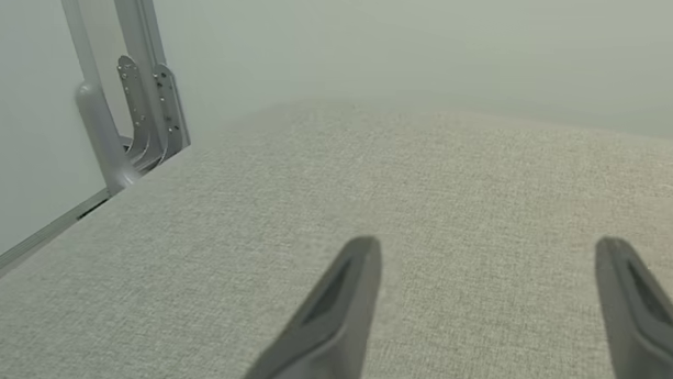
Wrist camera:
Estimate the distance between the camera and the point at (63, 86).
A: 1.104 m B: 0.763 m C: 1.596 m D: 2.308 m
B
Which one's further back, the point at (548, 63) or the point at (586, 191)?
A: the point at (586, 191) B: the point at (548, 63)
B
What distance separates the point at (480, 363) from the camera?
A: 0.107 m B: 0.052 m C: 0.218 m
C
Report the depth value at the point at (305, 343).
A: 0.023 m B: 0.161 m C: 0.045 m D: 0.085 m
D
